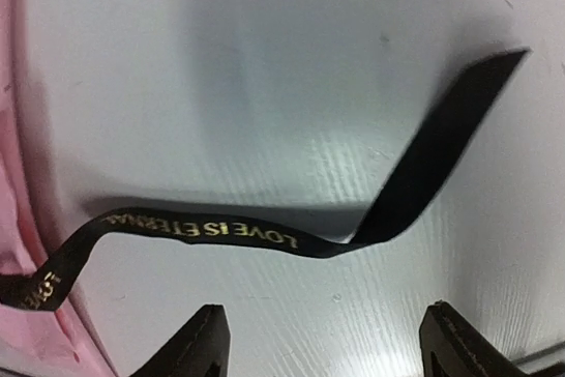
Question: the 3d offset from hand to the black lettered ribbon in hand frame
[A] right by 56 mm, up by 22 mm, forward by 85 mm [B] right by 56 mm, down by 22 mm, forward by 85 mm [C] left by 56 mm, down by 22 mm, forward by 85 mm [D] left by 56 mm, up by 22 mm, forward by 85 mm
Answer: A

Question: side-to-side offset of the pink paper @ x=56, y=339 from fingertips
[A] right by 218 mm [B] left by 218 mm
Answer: B

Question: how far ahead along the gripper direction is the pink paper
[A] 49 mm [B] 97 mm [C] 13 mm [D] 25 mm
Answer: A

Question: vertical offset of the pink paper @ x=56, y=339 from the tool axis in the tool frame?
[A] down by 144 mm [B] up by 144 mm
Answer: A

